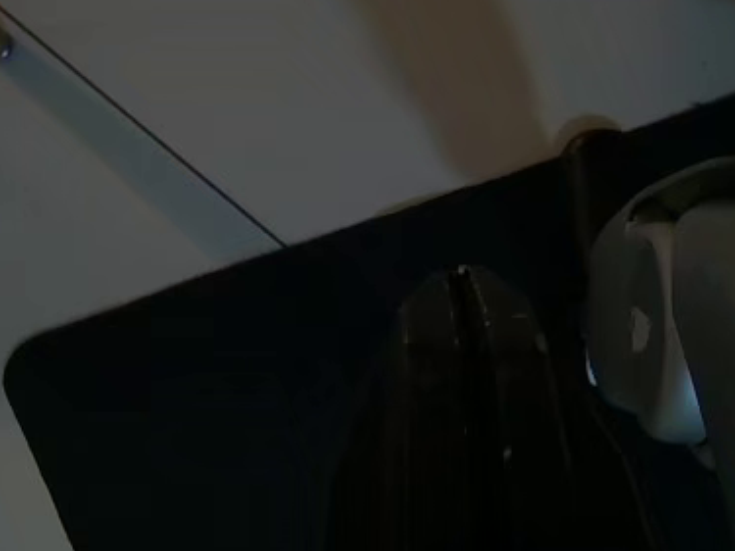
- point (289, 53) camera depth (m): 0.591
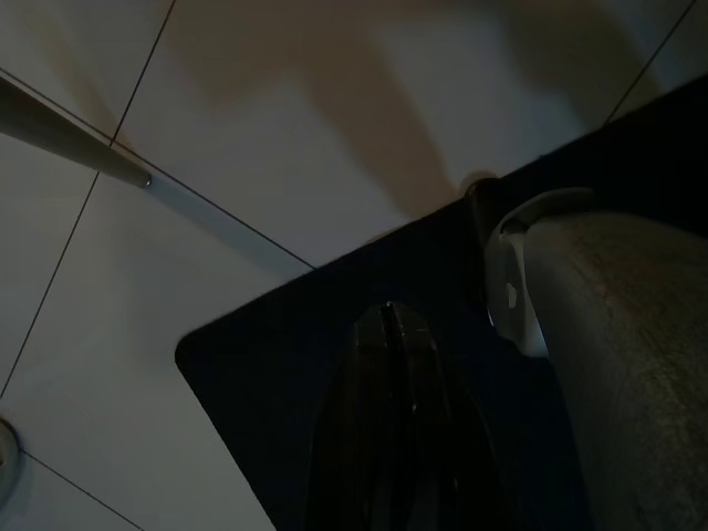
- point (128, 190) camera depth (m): 0.631
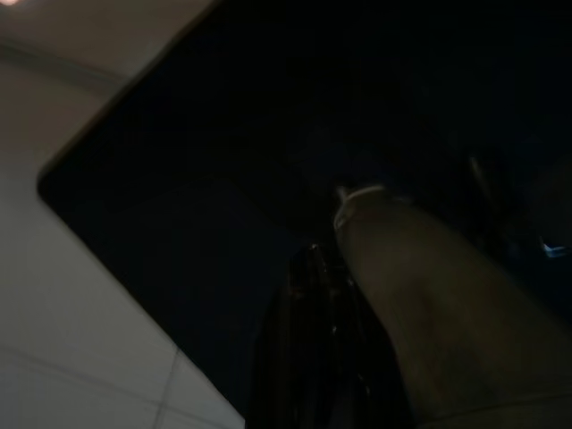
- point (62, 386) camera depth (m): 0.775
